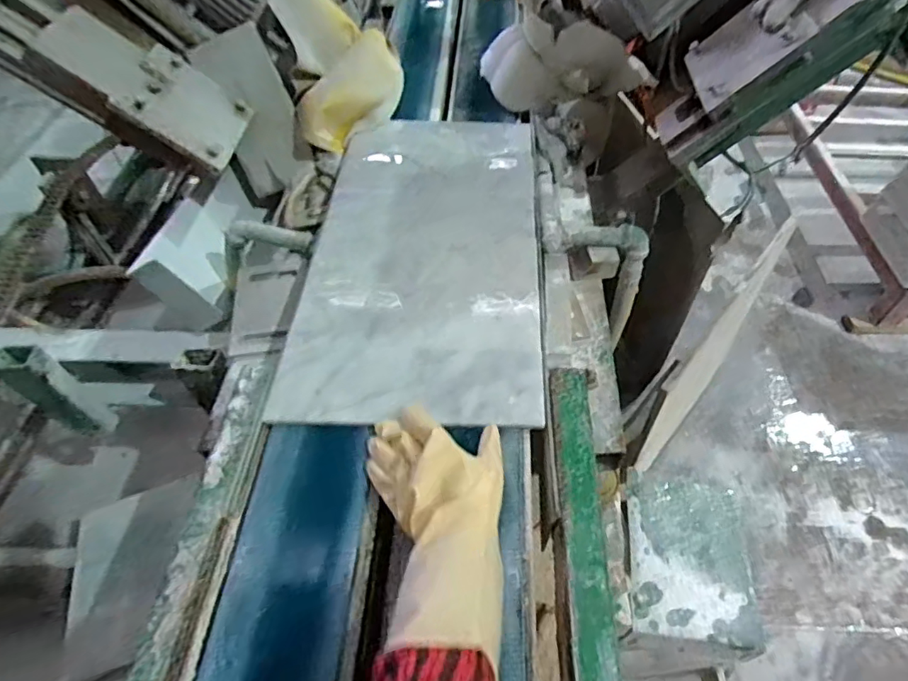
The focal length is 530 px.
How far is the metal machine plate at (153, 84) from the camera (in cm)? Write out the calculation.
Endpoints: (43, 27), (239, 143)
Physical span ≈ 32.6 cm
Apparent span = √((239 − 43)² + (143 − 27)²) = 228 px
Depth = focal length × physical span / apparent span = 530 × 32.6 / 228 = 75.8 cm
